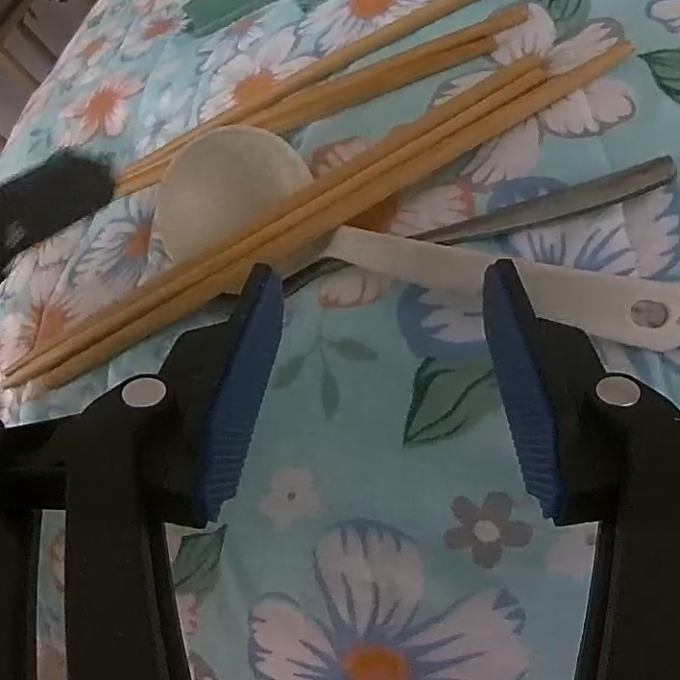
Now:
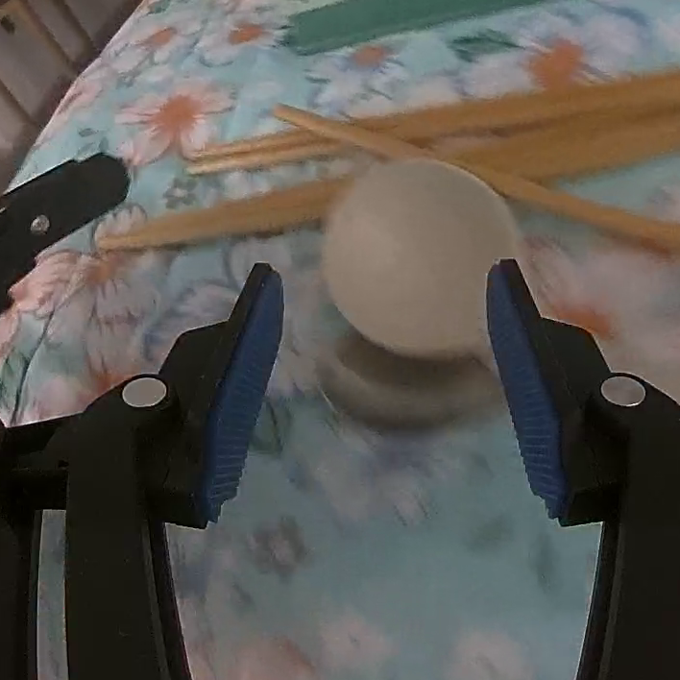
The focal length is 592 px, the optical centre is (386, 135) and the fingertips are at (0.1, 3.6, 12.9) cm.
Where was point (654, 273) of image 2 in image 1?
[438, 153]
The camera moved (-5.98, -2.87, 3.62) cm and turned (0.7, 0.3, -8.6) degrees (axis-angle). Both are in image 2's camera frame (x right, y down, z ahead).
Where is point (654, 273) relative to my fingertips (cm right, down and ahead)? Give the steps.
Match in image 1: (438, 153)
Lens distortion: too large to triangulate
Depth ≈ 14.5 cm
Right of the camera ≈ 7.2 cm
Down from the camera ≈ 3.7 cm
Offset = (right, down, depth) - fingertips = (7.2, 3.7, 14.5) - (0.1, 3.6, 12.9) = (7.1, 0.1, 1.6) cm
Is that point where the fingertips would close? no
